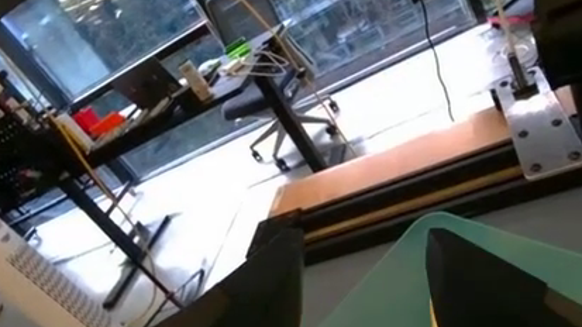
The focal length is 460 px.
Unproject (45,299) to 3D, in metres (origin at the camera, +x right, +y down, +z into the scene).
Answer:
(-0.789, 0.439, 1.514)

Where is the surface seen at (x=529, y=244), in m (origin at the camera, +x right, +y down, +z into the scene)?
(0.138, 0.047, 0.254)

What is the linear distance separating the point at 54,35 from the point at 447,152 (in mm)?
3617

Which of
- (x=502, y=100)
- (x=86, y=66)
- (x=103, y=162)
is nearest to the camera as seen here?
(x=502, y=100)

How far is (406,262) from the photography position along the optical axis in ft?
1.047

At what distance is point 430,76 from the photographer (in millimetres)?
2602

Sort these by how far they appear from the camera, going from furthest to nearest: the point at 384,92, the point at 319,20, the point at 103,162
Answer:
the point at 319,20
the point at 384,92
the point at 103,162

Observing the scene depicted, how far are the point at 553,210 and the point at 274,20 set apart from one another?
7.933 ft

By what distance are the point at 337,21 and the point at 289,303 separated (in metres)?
3.141

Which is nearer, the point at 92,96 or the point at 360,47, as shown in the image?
the point at 360,47

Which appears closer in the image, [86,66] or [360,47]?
[360,47]

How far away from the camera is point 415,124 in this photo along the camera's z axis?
2269 mm

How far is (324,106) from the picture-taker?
9.284 feet

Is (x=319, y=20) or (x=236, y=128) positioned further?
(x=236, y=128)

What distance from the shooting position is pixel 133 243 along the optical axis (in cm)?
264.1

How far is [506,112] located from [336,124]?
2.255m

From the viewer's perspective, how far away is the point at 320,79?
128.08 inches

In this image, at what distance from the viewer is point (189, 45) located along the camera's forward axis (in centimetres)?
327.1

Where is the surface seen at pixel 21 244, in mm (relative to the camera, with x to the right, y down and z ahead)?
(-865, 262, 1519)

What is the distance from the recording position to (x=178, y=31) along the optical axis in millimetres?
3290

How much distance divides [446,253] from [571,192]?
0.321 metres

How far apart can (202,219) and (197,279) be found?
0.577 m

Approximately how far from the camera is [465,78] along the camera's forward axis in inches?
94.32
